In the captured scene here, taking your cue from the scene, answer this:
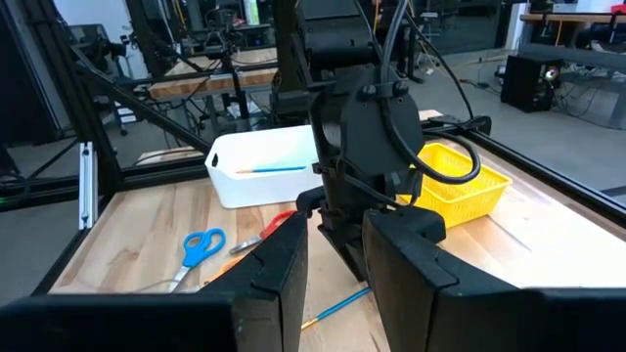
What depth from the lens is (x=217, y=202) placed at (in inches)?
21.35

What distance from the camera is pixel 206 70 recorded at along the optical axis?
1.57 meters

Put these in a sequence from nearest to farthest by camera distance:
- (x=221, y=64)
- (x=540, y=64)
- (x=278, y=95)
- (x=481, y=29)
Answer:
(x=278, y=95) < (x=221, y=64) < (x=540, y=64) < (x=481, y=29)

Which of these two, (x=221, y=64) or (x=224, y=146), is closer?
(x=224, y=146)

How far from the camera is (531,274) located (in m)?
0.35

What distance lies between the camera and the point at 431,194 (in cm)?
41.8

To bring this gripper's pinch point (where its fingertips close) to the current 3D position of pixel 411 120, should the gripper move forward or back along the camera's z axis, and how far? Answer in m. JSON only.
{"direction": "forward", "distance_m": 0.115}

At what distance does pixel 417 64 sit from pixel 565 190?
4531mm

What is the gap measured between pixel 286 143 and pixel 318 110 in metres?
0.34

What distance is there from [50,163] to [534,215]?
11.785 ft

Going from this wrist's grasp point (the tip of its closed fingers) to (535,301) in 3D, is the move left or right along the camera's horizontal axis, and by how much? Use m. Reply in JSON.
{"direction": "right", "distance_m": 0.018}

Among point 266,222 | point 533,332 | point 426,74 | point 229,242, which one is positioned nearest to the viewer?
point 533,332

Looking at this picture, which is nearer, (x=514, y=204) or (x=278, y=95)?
(x=514, y=204)

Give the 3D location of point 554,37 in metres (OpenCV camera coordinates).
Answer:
(2.366, -1.320, 3.070)

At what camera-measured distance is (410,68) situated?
4535 mm

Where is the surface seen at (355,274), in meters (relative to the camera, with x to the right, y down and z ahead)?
(0.050, 0.113, 0.357)

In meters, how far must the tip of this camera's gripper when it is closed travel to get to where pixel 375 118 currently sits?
0.13

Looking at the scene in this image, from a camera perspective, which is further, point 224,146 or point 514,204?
point 224,146

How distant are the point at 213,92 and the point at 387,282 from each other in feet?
5.28

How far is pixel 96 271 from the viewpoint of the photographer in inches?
16.42

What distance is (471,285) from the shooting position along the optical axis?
61 millimetres

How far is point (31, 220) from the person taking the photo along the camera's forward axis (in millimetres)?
550

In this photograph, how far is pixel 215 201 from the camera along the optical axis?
54.6 centimetres

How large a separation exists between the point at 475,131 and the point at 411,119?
538mm

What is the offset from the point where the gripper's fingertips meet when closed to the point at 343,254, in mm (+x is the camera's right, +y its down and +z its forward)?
(25, 69, 235)

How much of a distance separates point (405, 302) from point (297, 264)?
2.8cm

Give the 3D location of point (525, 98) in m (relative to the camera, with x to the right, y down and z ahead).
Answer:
(2.067, -0.722, 3.042)
